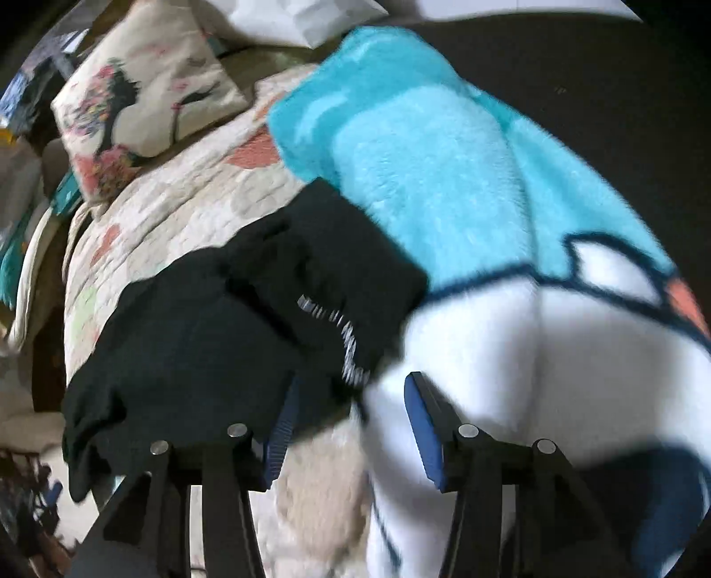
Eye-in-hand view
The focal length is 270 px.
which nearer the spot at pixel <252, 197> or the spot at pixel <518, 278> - the spot at pixel <518, 278>
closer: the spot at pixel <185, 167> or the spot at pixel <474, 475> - the spot at pixel <474, 475>
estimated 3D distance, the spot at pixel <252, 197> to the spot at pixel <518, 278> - 266 millimetres
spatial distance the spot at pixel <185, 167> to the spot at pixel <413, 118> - 357 millimetres
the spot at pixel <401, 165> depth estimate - 114 millimetres
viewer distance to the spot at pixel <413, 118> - 115 millimetres
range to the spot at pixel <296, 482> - 165 millimetres
